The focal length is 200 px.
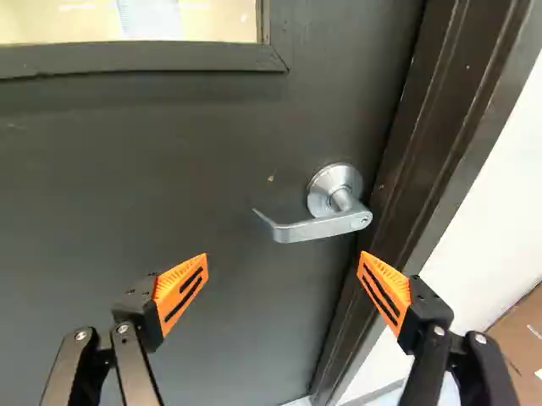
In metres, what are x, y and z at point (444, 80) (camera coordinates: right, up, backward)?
(0.155, 0.123, -0.185)

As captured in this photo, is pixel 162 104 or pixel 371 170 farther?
pixel 371 170

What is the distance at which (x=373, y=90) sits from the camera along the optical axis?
22.4 centimetres

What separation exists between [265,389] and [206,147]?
2.682 ft

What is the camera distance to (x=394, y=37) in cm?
19.9

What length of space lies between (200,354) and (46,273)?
32.6 cm

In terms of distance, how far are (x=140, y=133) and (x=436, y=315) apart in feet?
0.876

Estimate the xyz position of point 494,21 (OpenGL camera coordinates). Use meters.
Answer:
(0.163, 0.144, -0.141)

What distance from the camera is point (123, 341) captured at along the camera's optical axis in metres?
0.097

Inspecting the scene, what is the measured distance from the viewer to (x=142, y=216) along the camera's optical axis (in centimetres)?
23.3

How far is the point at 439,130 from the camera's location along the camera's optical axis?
19.8cm

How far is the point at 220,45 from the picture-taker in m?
0.165

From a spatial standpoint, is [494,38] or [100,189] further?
[100,189]

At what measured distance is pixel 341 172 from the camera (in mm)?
262

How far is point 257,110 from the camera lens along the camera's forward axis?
0.205 metres

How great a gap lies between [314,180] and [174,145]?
0.164 meters

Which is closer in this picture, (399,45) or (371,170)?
(399,45)

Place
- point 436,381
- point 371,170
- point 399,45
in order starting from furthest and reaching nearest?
point 371,170
point 399,45
point 436,381

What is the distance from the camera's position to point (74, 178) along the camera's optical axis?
194 millimetres

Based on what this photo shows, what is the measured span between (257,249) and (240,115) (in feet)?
0.611

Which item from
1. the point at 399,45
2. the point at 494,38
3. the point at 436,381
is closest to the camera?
the point at 436,381

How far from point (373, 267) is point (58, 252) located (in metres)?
0.340

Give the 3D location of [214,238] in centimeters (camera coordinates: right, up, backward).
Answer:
(-8.7, -3.7, -27.7)
